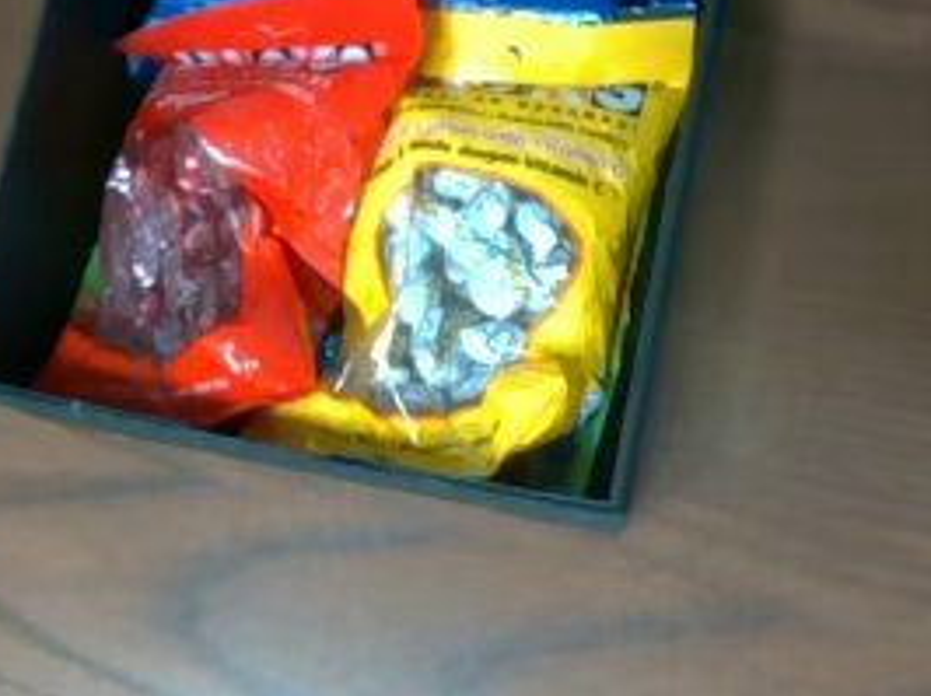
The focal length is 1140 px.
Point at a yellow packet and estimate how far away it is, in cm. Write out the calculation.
Pixel: (516, 169)
Edge pixels: (367, 182), (624, 294)
Size in the image = sqrt((624 - 367)**2 + (294 - 182)**2) = 280 px
True size ~ 8.2 cm
Depth = focal length * true size / size in the image = 1140 * 8.2 / 280 = 33.4 cm
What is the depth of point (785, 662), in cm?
35.2
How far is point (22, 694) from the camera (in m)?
0.394
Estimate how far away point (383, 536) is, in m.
0.379
